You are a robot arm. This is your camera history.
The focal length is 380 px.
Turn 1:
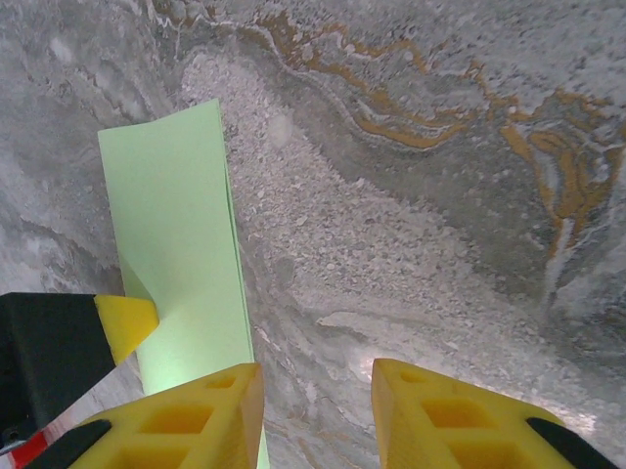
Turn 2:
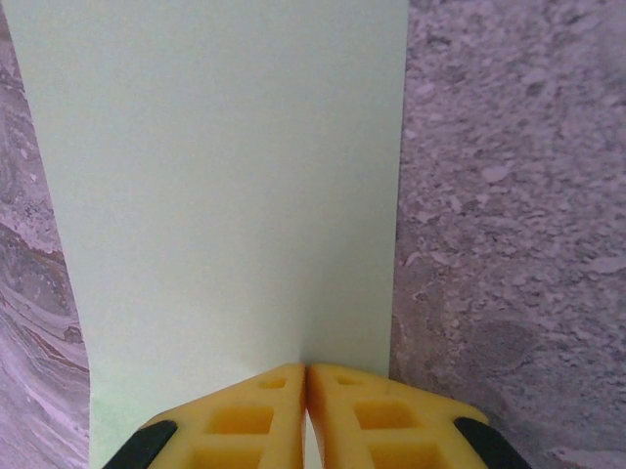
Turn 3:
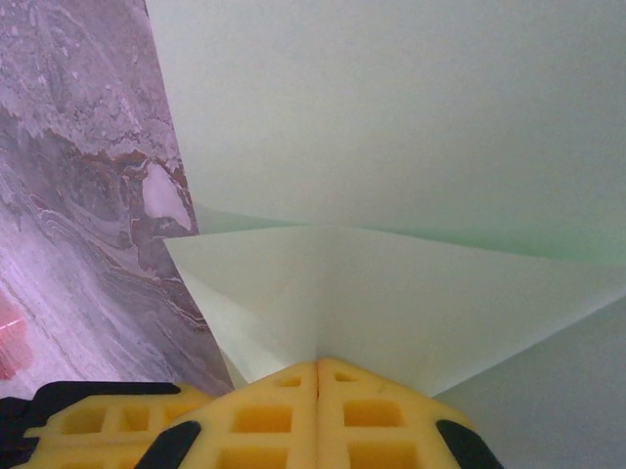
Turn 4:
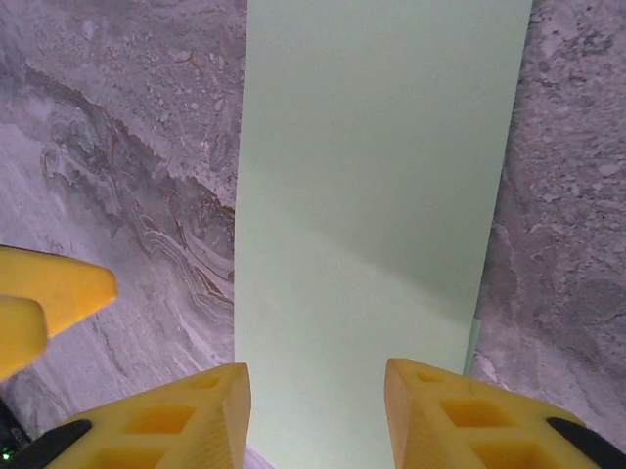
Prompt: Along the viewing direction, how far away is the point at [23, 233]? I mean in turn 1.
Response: 36.6cm

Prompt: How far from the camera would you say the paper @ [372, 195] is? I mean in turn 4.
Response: 12.7cm

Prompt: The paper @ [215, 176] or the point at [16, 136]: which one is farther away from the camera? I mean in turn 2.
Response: The point at [16, 136]

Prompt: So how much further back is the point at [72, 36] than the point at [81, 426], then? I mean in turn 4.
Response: 15.8cm

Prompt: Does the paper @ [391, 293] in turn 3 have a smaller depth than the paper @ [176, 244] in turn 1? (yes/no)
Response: Yes

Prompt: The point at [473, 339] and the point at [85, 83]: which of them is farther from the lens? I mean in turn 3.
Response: The point at [85, 83]

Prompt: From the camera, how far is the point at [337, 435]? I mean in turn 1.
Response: 15.3cm

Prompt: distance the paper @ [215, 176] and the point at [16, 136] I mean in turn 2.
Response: 6.9cm

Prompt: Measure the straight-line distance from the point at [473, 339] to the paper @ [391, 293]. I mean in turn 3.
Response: 1.6cm

